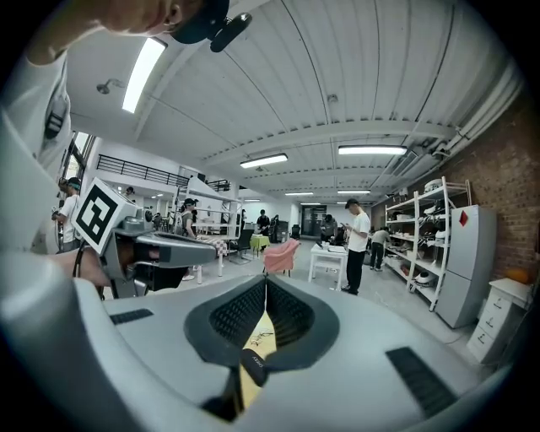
> Estimate the true distance between the spot at (x=326, y=106) and the spot at (x=216, y=139).
approx. 7.3 feet
> What depth does the camera see the spot at (x=353, y=178) at?
approx. 12.7 feet
> How much distance separates the camera from the spot at (x=314, y=174)?
approx. 12.4 feet
> Let me know the depth of the spot at (x=216, y=139).
approx. 8.0 feet
> For this photo, is the spot at (x=260, y=229) or the spot at (x=348, y=289) closer to the camera?
the spot at (x=348, y=289)
> The spot at (x=286, y=258) and the spot at (x=326, y=106): which one is nearer to the camera?
the spot at (x=326, y=106)
